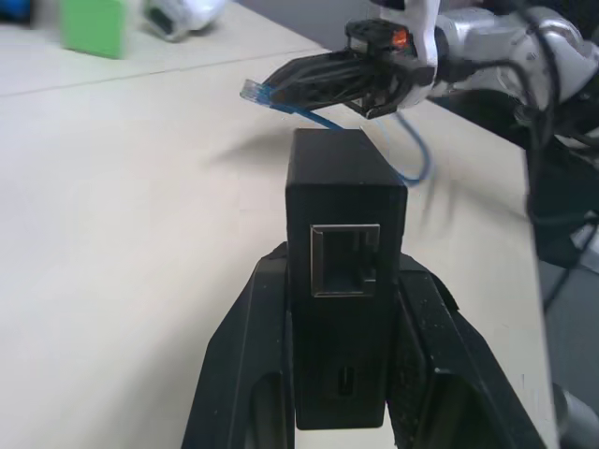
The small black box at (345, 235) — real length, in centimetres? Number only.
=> 7.3
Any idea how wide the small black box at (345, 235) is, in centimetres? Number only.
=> 1.9
